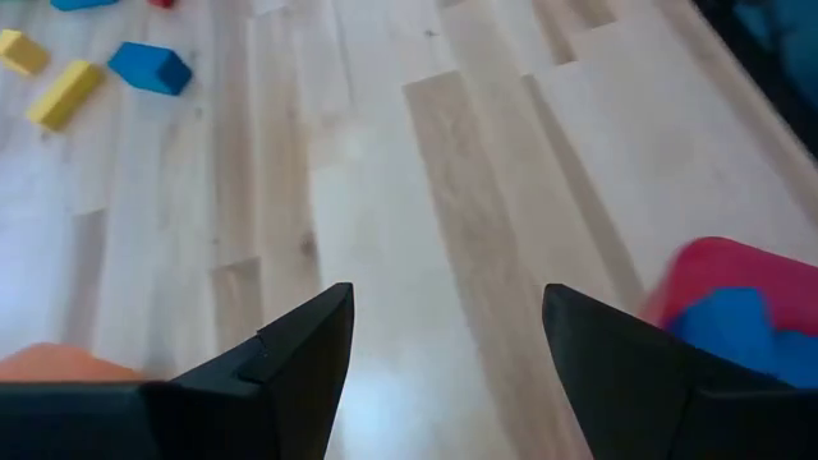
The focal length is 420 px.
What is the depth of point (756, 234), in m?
0.241
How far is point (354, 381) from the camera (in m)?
0.252
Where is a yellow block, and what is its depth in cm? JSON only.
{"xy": [53, 110], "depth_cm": 39.1}
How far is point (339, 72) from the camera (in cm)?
35.6
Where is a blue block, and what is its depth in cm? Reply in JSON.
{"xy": [148, 65], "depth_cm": 36.2}
